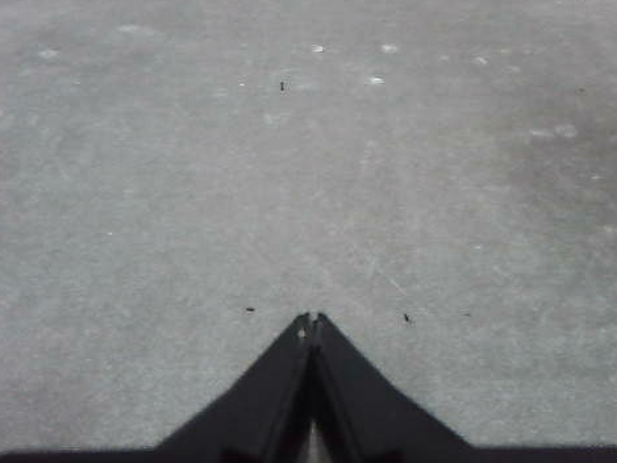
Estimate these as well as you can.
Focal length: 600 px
**Question:** Tell me how far into the scene the surface at (100, 73) sits, measured from the camera.
A) 842 millimeters
B) 487 millimeters
**Answer:** B

**Question:** Depth-wise, how much farther is the surface at (508, 33) than the surface at (461, 120)?
A) 131 millimeters
B) 209 millimeters
**Answer:** A

**Question:** Tell me the distance from the viewpoint to the surface at (245, 151).
A) 196 millimeters
B) 387 millimeters
**Answer:** B

**Question:** Report the depth value at the surface at (524, 78).
A) 975 millimeters
B) 474 millimeters
**Answer:** B

**Question:** Who's farther from the camera here, the surface at (262, 292) or the surface at (44, 38)?
A) the surface at (44, 38)
B) the surface at (262, 292)
**Answer:** A

**Question:** Give me the direct distance from the surface at (508, 33) to the surface at (461, 120).
A) 350 millimeters
B) 663 millimeters
C) 185 millimeters
**Answer:** C

